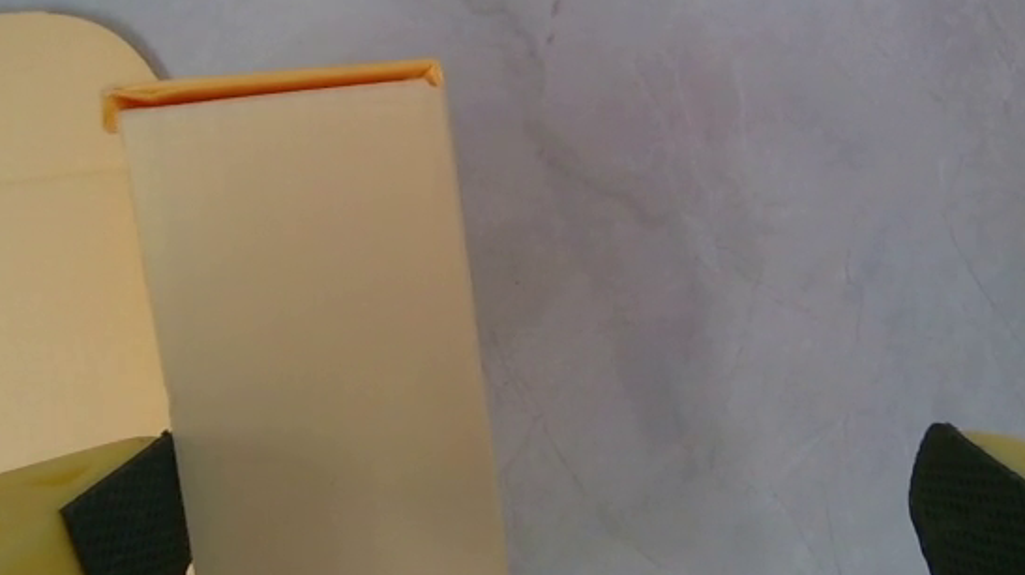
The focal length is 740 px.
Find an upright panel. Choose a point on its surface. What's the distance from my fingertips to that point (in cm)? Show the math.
Where the fingertips would meet: pixel (555, 474), depth: about 9.3 cm
Upright panel: pixel (310, 364), depth: about 9.3 cm
Ahead = object depth - fingertip depth = 9.3 - 9.3 = 0.0 cm
Right of the fingertips: about -3.1 cm
Down from the fingertips: about -1.4 cm
Total distance = sqrt(ahead^2 + right^2 + down^2) = sqrt(0.0^2 + (-3.1)^2 + (-1.4)^2) = 3.4 cm
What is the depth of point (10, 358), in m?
0.18
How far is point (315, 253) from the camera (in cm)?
9.3
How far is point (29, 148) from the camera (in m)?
0.17
